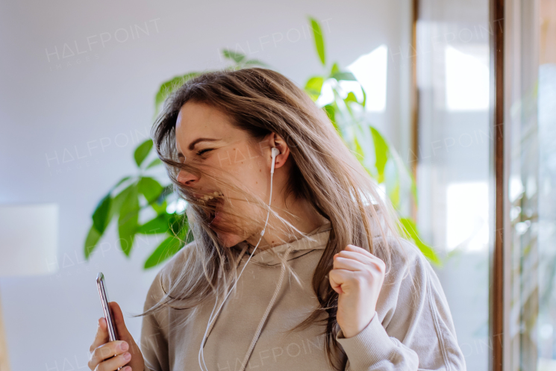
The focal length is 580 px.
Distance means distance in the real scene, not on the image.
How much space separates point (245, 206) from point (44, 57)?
184 centimetres

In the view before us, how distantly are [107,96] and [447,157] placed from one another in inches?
55.1

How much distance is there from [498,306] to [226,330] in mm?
867

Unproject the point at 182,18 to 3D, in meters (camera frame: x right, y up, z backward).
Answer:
(-0.41, 0.71, -2.50)

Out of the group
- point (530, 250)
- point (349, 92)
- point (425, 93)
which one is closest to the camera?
point (530, 250)

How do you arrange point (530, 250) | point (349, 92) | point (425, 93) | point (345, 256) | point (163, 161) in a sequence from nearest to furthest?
point (345, 256) → point (163, 161) → point (530, 250) → point (349, 92) → point (425, 93)

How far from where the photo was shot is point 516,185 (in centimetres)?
151

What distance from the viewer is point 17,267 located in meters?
1.93

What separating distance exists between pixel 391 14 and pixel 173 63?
930 mm

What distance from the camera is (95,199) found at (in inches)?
96.9

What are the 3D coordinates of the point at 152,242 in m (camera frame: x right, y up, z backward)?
(-0.54, -0.25, -2.47)

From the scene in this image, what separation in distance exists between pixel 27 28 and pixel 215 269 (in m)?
1.90

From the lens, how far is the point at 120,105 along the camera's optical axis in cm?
248

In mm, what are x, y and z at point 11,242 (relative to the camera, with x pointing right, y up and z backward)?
(-919, -195, -1925)

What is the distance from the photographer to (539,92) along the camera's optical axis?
4.64 feet

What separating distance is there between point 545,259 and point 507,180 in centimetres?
27

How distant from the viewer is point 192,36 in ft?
8.19

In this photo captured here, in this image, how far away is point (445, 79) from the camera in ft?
6.87

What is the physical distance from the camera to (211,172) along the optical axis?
3.29 ft

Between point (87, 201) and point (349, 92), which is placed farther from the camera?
point (87, 201)

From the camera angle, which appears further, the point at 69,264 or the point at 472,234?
the point at 69,264

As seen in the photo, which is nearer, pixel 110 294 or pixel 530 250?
pixel 530 250

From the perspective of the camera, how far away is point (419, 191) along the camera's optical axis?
2.45 metres
